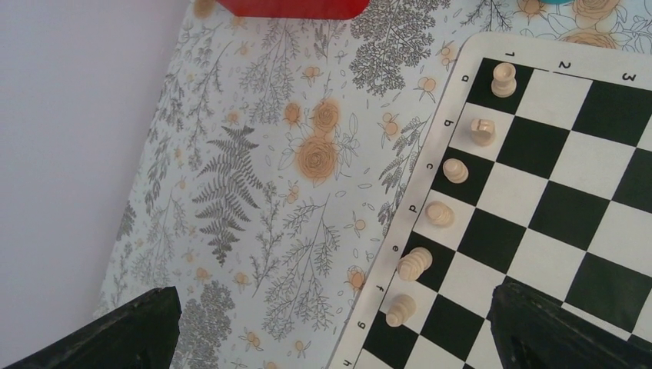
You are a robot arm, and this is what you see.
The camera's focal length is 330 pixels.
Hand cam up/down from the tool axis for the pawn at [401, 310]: down
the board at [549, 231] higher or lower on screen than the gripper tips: higher
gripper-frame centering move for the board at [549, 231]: 15.2 cm right and 5.6 cm down
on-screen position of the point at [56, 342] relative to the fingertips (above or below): below
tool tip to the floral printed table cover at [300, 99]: 27.3 cm
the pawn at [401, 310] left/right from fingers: 5.3 cm right
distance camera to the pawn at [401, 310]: 25.2 cm
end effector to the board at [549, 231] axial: 12.6 cm
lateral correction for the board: 15.2 cm right
